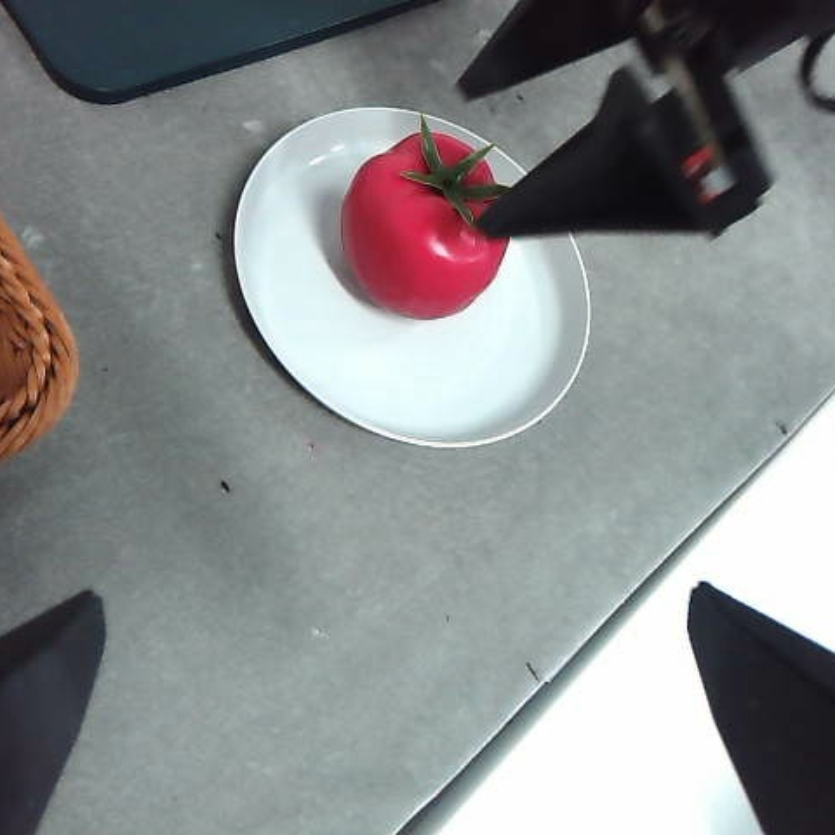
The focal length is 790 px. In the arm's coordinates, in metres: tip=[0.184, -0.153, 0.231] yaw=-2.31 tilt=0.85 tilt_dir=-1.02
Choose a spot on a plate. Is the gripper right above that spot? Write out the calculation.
Plate: pixel (354, 348)
Going straight down, the gripper lands at: (241, 727)
Gap right in the image ≈ 0.039 m
Gap up in the image ≈ 0.168 m
Image right, in the arm's axes = (cos(yaw), sin(yaw)) = (cos(-2.31), sin(-2.31)) = (-0.674, -0.739)
Image up, in the arm's axes = (-sin(yaw), cos(yaw)) = (0.739, -0.674)
Move = gap right × image right + gap up × image up = 0.039 × (-0.674, -0.739) + 0.168 × (0.739, -0.674) = (0.098, -0.142) m
New position = tip + move = (0.184, -0.153) + (0.098, -0.142) = (0.282, -0.295) m
Distance to move = √(0.098² + (-0.142)²) = 0.173 m
Lined up (within 0.02 m)? 0.173 ≥ 0.02, so no
